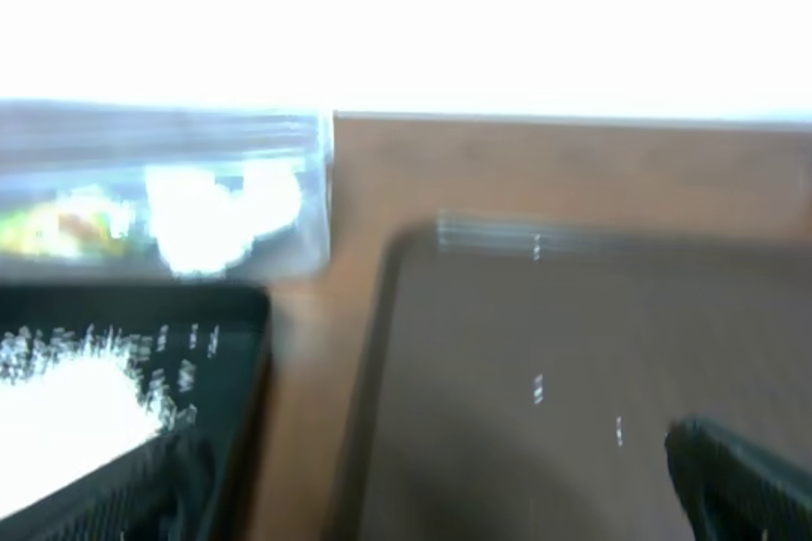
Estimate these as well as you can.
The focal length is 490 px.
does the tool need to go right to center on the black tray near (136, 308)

No.

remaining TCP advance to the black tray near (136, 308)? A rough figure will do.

0.19 meters.

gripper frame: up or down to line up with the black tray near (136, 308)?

Down.

